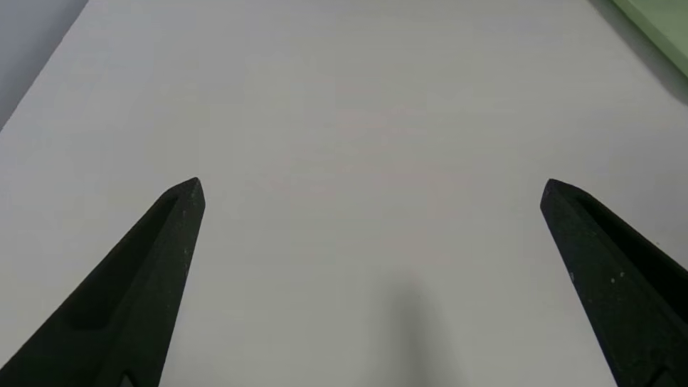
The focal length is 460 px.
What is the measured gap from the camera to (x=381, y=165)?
0.793ft

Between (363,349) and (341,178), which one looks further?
(341,178)

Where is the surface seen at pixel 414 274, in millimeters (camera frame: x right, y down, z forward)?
(30, 35, 196)

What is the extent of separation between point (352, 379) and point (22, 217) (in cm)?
20.4

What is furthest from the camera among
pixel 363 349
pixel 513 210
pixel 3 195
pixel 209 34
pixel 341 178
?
pixel 209 34

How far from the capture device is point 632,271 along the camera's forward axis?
0.285 ft

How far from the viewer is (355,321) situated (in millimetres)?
185

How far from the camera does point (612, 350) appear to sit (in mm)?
92

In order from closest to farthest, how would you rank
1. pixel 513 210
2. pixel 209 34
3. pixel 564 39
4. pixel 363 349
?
pixel 363 349, pixel 513 210, pixel 564 39, pixel 209 34

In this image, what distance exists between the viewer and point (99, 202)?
0.247 metres

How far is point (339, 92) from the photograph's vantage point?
11.32 inches

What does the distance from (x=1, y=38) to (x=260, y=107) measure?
8.82 inches

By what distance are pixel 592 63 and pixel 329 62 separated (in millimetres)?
162

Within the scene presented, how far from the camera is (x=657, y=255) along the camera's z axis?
3.53 inches

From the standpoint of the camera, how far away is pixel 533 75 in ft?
0.911

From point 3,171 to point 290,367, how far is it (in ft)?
0.743

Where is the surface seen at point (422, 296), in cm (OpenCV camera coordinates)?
(3.3, 4.2, 18.9)

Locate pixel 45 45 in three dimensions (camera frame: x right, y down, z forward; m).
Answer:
(-0.257, -0.127, 0.390)

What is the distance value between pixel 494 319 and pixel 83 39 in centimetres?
38.1

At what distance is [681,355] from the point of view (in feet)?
0.238

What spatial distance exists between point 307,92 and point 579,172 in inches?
6.39

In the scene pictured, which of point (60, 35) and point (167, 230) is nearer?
point (167, 230)

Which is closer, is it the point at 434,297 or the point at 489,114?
the point at 434,297
